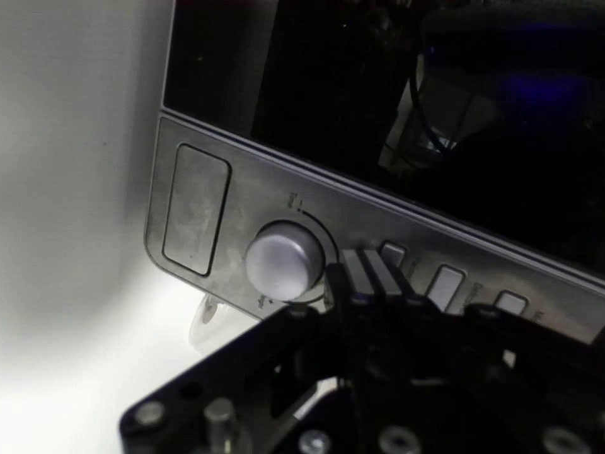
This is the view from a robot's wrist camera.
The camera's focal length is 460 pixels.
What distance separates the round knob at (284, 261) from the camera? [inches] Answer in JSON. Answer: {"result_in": 7.3}
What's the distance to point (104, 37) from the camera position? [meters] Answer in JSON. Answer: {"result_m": 0.167}
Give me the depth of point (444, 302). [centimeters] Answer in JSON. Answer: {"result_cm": 17.0}
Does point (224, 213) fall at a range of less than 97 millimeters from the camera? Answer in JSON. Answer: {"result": false}
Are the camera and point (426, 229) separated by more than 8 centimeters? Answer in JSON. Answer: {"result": true}
